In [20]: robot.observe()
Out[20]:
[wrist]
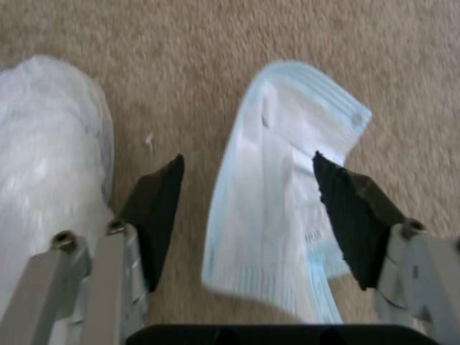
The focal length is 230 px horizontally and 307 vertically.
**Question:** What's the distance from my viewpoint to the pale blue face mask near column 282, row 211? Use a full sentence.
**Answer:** The distance between the lens and the pale blue face mask near column 282, row 211 is 0.140m.

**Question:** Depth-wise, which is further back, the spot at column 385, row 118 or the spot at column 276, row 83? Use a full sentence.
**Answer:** When the spot at column 385, row 118 and the spot at column 276, row 83 are compared by camera distance, the farther is the spot at column 385, row 118.

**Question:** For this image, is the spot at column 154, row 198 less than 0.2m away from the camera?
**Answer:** yes

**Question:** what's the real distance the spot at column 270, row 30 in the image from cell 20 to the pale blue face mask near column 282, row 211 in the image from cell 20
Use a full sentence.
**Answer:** Between the spot at column 270, row 30 in the image from cell 20 and the pale blue face mask near column 282, row 211 in the image from cell 20, the distance is 0.102m.

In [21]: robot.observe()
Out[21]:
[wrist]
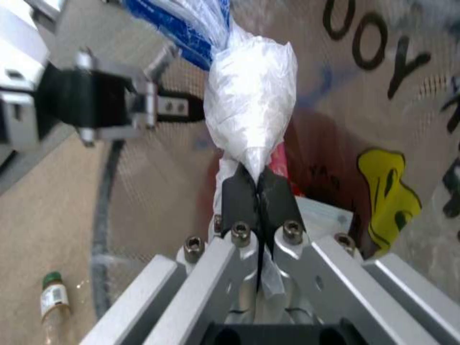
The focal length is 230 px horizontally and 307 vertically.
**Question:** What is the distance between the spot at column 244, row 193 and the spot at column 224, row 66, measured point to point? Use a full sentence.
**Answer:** Measured point to point, the spot at column 244, row 193 and the spot at column 224, row 66 are 0.052m apart.

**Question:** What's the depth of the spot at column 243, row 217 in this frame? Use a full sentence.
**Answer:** The spot at column 243, row 217 appears at a camera distance of 0.098m.

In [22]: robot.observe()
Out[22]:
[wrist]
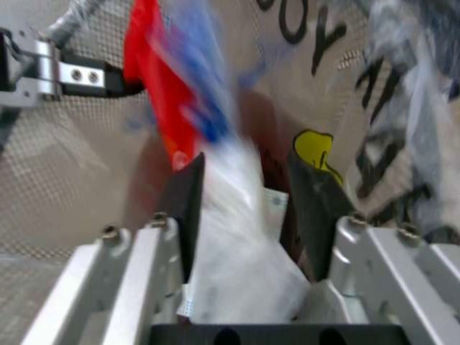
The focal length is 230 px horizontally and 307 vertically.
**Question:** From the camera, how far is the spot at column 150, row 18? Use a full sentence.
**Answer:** In this image, the depth of the spot at column 150, row 18 is roughly 0.160m.

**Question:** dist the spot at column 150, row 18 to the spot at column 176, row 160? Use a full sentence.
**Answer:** The actual distance between the spot at column 150, row 18 and the spot at column 176, row 160 is close to 0.074m.

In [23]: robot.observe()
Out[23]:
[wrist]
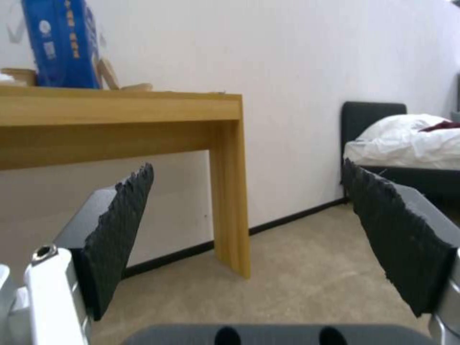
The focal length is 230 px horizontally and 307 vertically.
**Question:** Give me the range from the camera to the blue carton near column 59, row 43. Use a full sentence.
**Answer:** Along the camera's viewing axis, the blue carton near column 59, row 43 is 0.902m out.

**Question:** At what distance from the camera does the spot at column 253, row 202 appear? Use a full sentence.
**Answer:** Looking through the camera, the spot at column 253, row 202 is about 1.865m away.

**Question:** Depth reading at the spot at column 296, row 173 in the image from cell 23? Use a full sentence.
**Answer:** Judging by eye, the spot at column 296, row 173 in the image from cell 23 is 2.129m from the camera.

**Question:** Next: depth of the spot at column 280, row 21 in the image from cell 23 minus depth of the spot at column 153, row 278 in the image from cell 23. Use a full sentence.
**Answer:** The spot at column 280, row 21 in the image from cell 23 sits deeper in the scene than the spot at column 153, row 278 in the image from cell 23, by 0.587m.

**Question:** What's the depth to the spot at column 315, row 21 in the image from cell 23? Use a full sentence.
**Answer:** The estimated depth of the spot at column 315, row 21 in the image from cell 23 from the camera is 2.199m.

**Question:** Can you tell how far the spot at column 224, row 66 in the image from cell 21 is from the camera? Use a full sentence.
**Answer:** The distance from the camera to the spot at column 224, row 66 in the image from cell 21 is 0.124m.

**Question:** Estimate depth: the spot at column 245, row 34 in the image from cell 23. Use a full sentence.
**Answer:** The distance between the lens and the spot at column 245, row 34 in the image from cell 23 is 1.781m.

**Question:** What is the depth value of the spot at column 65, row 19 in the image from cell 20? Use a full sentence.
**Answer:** Seen from the camera, the spot at column 65, row 19 in the image from cell 20 lies at a depth of 0.146m.

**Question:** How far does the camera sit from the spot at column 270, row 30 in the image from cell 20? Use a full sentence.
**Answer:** From the lens, the spot at column 270, row 30 in the image from cell 20 is about 0.174m away.

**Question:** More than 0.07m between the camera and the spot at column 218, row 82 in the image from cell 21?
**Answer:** yes

